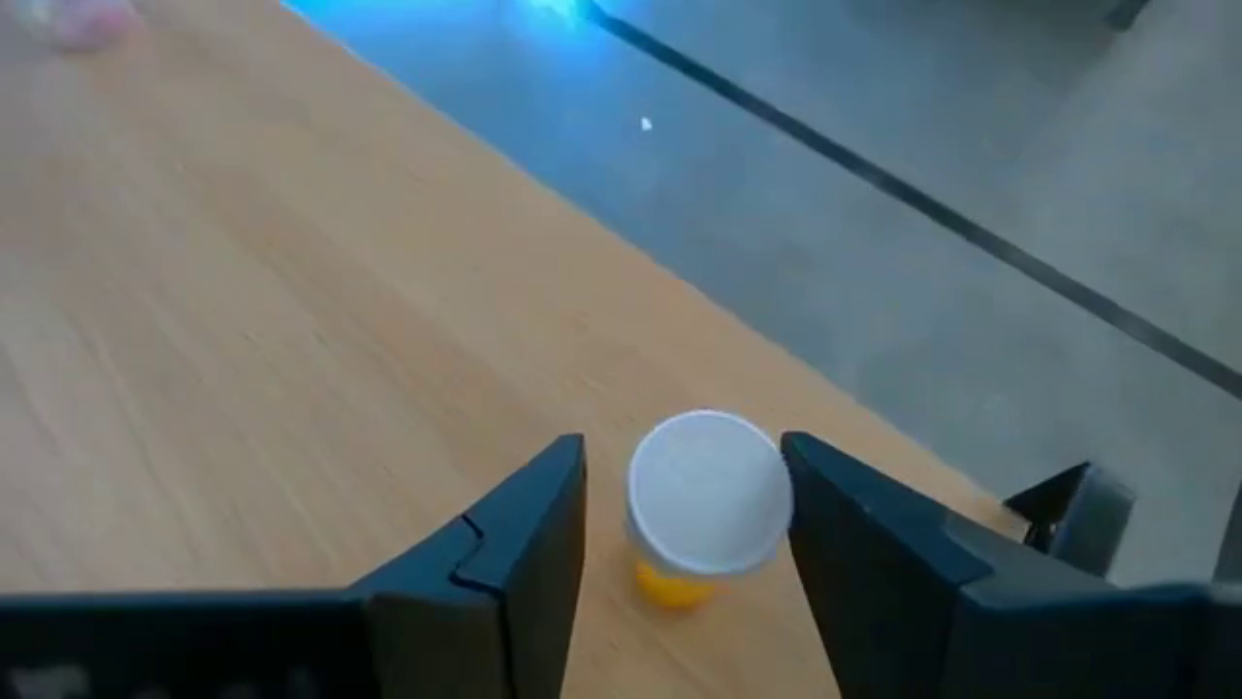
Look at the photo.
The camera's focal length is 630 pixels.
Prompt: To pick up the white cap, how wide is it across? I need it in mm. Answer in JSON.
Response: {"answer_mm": 24}

